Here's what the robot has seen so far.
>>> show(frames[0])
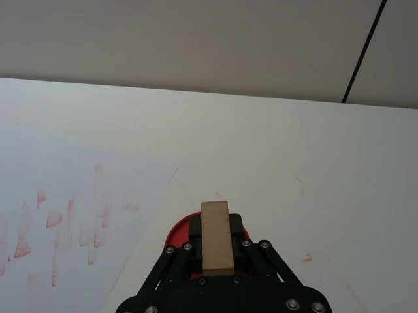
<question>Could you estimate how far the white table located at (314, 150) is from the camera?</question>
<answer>27.9 cm.</answer>
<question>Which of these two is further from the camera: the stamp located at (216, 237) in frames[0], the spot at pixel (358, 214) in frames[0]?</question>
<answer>The spot at pixel (358, 214) in frames[0].</answer>
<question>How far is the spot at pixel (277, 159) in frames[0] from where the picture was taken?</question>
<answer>27.2 cm.</answer>
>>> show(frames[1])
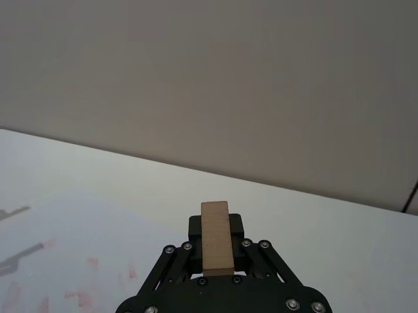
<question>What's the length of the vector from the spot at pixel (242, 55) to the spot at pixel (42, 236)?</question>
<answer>34.8 cm.</answer>
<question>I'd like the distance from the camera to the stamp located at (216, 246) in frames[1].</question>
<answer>14.9 cm.</answer>
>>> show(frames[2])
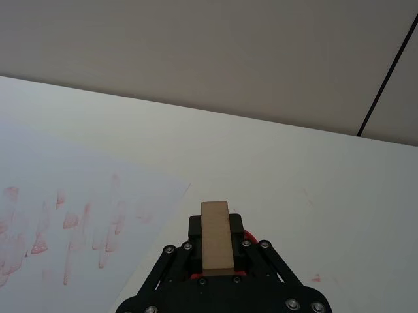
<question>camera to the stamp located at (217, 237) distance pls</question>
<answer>15.2 cm.</answer>
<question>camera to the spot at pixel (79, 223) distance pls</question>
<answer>23.7 cm.</answer>
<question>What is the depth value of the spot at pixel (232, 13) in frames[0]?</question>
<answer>28.4 cm.</answer>
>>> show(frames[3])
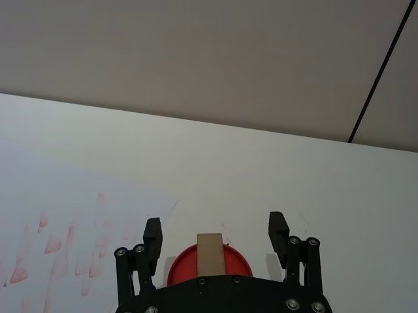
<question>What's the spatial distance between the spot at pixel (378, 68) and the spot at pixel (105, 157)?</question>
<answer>32.9 cm.</answer>
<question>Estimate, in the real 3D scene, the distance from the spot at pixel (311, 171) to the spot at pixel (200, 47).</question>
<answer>19.9 cm.</answer>
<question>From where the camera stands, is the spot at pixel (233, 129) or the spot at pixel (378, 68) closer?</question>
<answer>The spot at pixel (378, 68).</answer>
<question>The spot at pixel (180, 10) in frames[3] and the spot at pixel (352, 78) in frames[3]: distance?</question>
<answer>21.0 cm.</answer>
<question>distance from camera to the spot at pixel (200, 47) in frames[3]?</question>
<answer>30.8 cm.</answer>
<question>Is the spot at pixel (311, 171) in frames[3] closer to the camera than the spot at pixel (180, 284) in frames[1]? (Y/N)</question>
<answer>N.</answer>
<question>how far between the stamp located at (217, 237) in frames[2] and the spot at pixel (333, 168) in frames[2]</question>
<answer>20.8 cm.</answer>
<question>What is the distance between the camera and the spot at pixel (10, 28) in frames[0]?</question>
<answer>34.4 cm.</answer>
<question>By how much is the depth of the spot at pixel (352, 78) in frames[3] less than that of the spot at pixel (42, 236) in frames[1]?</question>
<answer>4.4 cm.</answer>
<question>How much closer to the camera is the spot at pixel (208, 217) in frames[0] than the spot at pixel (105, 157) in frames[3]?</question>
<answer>15.2 cm.</answer>
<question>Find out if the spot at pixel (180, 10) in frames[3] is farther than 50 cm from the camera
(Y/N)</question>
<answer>N.</answer>
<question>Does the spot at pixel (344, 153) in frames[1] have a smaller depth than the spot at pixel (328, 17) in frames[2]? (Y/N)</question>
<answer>N.</answer>
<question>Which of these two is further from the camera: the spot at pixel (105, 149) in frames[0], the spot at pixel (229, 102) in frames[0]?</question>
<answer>The spot at pixel (229, 102) in frames[0].</answer>
